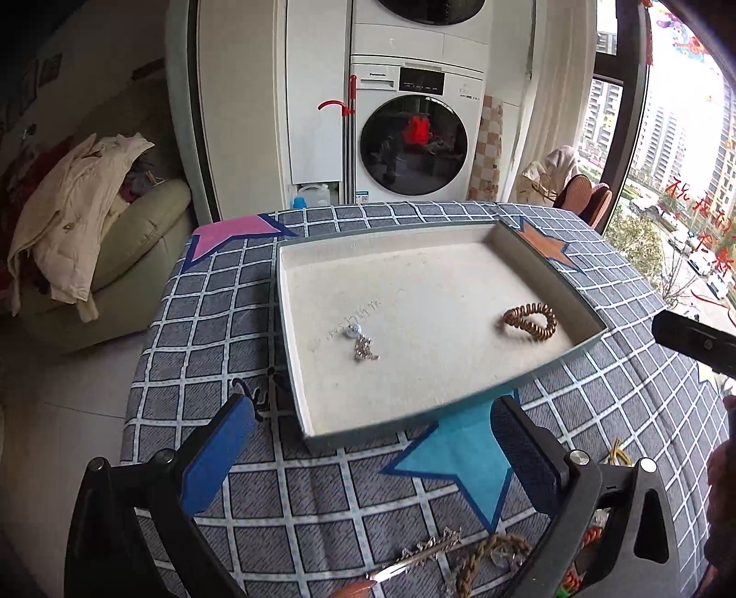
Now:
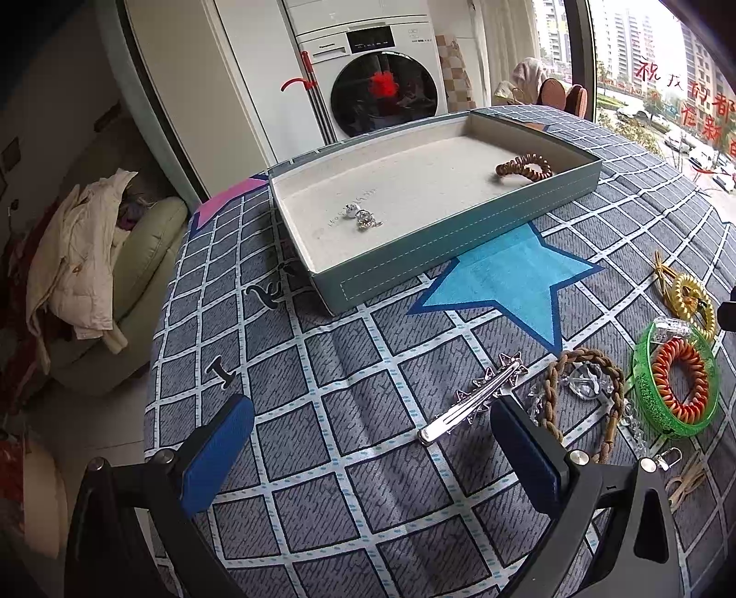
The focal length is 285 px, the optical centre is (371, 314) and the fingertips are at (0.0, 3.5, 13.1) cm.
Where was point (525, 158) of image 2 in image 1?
[535, 307]
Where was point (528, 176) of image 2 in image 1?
[532, 333]
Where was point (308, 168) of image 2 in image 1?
[320, 245]
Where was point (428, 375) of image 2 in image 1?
[384, 529]
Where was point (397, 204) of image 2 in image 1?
[397, 337]
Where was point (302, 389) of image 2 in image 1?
[278, 512]
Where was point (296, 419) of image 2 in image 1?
[270, 534]
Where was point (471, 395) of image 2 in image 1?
[413, 555]
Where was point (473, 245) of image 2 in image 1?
[455, 412]
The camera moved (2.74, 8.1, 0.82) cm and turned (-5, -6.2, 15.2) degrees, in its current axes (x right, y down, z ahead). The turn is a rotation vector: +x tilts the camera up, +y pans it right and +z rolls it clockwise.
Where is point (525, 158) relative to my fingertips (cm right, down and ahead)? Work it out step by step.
Match in image 1: (535, 307)
Lens distortion: too large to triangulate
Depth ~ 22.1 cm
Right of the camera ~ 15.4 cm
Down from the camera ~ -15.5 cm
Offset = (right, down, depth) - fingertips = (15.4, -15.5, 22.1) - (0.0, 3.5, 13.1) = (15.4, -19.0, 9.0) cm
Would the fingertips close on that exact spot? no
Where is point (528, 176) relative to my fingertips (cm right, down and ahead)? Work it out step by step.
Match in image 1: (532, 333)
Lens distortion: too large to triangulate
Depth ~ 20.7 cm
Right of the camera ~ 14.3 cm
Down from the camera ~ -12.5 cm
Offset = (right, down, depth) - fingertips = (14.3, -12.5, 20.7) - (0.0, 3.5, 13.1) = (14.3, -16.0, 7.6) cm
Would the fingertips close on that exact spot? no
